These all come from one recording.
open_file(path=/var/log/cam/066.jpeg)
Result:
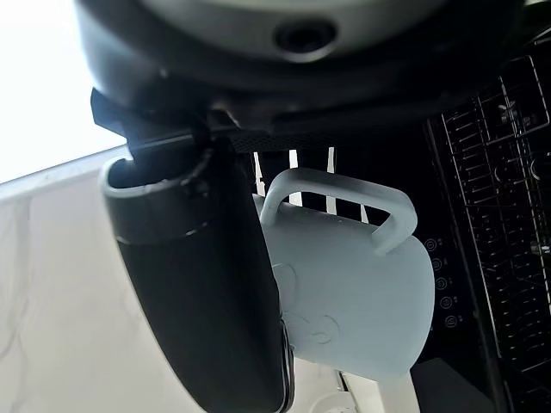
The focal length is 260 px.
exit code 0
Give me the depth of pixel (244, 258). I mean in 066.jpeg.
Around 6.6 cm.
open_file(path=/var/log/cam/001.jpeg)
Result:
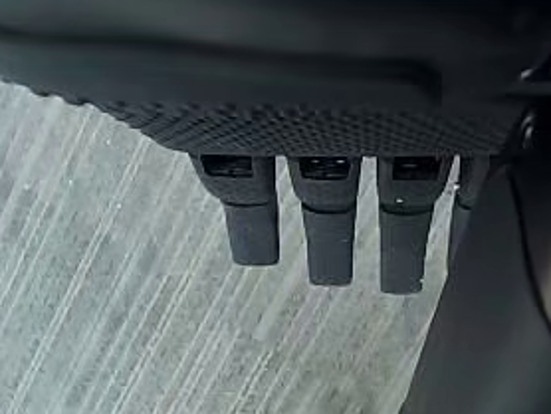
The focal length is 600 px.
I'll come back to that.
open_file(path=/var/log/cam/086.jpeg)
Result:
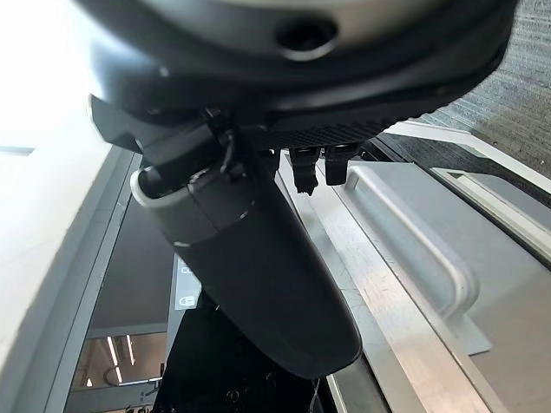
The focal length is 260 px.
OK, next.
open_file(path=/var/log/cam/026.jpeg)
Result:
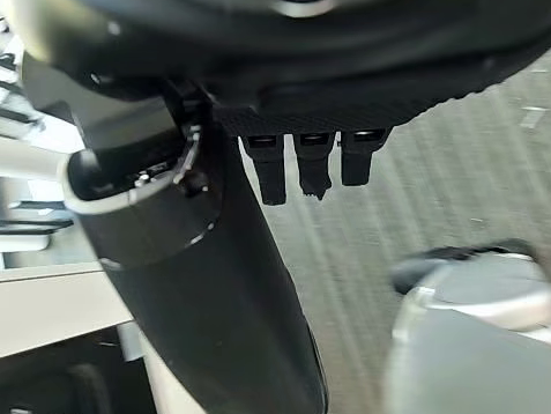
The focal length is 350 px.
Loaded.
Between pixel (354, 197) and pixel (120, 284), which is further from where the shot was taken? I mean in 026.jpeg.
Pixel (354, 197).
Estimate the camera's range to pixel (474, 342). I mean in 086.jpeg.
Around 11.3 cm.
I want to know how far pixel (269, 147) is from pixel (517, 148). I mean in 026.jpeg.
Around 56.7 cm.
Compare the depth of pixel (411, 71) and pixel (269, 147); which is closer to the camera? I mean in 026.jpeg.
Pixel (411, 71).
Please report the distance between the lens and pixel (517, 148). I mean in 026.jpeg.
Around 55.1 cm.
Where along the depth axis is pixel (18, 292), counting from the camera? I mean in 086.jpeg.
Around 9.4 cm.
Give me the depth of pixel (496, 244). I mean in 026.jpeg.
Around 54.8 cm.
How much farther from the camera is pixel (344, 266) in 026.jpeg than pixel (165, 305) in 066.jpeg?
54.9 cm.
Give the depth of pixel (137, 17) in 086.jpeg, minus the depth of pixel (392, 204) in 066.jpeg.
-5.6 cm.
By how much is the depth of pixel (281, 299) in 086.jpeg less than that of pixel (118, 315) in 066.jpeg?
48.5 cm.
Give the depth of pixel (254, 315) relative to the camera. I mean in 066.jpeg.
Around 7.0 cm.
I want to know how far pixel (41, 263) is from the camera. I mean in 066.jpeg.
Around 55.1 cm.
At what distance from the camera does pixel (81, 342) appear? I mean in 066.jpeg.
Around 55.5 cm.
